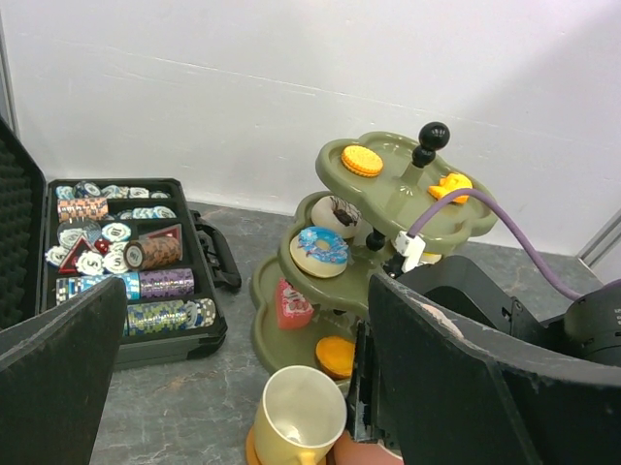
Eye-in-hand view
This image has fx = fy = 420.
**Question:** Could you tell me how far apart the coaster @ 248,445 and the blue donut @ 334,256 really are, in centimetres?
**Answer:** 22.7

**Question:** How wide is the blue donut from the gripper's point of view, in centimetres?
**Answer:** 6.0

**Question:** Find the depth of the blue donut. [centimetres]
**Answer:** 48.2

